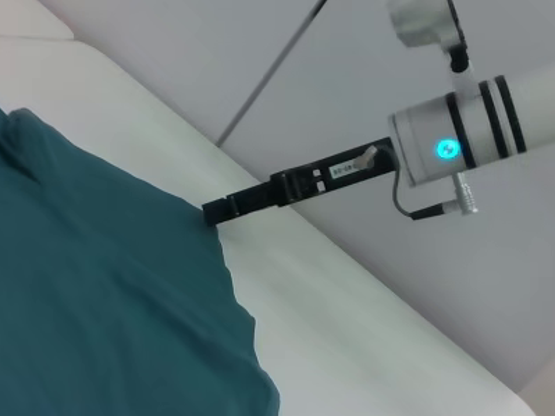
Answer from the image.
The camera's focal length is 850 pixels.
i need the depth for the spot at pixel <77, 347> About 41.4 centimetres.
Can you tell me whether the spot at pixel <114, 127> or the spot at pixel <242, 42> is closer to the camera? The spot at pixel <114, 127>.
Please determine how far apart the spot at pixel <230, 294> and the spot at pixel <303, 256> are. About 17.3 centimetres.
Between the spot at pixel <114, 127> and the spot at pixel <77, 347>, what's the distance? About 31.5 centimetres.
Say the depth of the spot at pixel <303, 256>. About 73.0 centimetres.
